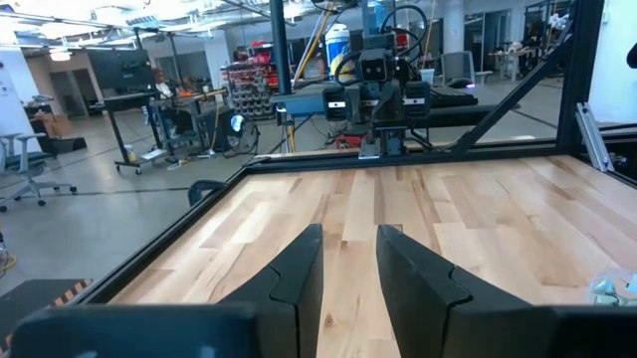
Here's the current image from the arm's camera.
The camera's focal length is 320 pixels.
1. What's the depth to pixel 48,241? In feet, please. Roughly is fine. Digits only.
7
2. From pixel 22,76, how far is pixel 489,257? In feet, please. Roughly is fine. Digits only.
16
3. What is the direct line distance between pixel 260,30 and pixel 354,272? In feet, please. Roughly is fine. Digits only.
12
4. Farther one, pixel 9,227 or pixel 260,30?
pixel 260,30
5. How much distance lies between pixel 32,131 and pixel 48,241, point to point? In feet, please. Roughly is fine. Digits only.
7
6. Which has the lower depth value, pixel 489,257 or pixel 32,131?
pixel 489,257
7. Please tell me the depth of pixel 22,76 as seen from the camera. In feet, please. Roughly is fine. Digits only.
12
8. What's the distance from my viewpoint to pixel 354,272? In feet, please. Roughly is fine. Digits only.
1
